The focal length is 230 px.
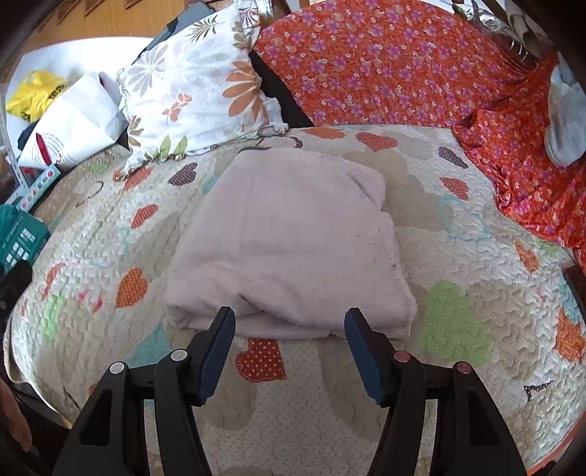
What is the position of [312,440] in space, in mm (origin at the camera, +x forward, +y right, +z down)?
(119, 16, 135)

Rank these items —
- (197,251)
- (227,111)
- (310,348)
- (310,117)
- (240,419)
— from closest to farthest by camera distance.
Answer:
(240,419) → (310,348) → (197,251) → (227,111) → (310,117)

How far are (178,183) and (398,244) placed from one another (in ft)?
1.297

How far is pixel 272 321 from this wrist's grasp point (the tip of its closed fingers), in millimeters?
48

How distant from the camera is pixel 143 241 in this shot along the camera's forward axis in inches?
11.53

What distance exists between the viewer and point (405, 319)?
129mm

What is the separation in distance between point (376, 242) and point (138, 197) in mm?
450

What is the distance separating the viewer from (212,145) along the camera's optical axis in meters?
0.444

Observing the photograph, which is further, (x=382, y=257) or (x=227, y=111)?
(x=227, y=111)

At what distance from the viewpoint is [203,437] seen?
0.121 metres

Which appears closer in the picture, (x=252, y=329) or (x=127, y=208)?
(x=252, y=329)

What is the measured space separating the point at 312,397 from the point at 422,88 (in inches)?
25.67

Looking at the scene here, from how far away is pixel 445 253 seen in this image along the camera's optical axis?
0.727 feet

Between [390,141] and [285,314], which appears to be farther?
[390,141]

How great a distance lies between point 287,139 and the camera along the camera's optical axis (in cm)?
42.6

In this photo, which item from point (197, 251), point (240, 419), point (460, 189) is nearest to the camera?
point (240, 419)

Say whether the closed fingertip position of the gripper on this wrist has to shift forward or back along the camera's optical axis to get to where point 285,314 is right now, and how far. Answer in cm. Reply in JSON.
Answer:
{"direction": "forward", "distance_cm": 2.7}

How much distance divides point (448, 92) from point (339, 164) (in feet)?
1.514

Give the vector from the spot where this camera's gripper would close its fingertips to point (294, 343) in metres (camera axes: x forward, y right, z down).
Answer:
(0.046, 0.003, 0.039)

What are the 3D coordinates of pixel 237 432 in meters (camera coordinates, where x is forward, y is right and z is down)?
(0.125, -0.038, 0.135)

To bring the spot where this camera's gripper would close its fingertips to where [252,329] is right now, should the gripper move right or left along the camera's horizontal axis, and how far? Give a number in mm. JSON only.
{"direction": "left", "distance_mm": 32}

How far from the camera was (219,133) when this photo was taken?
0.438 metres

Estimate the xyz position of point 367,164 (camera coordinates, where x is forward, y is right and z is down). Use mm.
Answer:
(339, 130, -146)

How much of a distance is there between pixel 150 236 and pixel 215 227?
165 millimetres

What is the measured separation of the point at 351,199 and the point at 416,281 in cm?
10.8

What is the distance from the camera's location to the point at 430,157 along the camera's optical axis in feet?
1.130

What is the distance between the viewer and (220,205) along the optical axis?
0.233 m
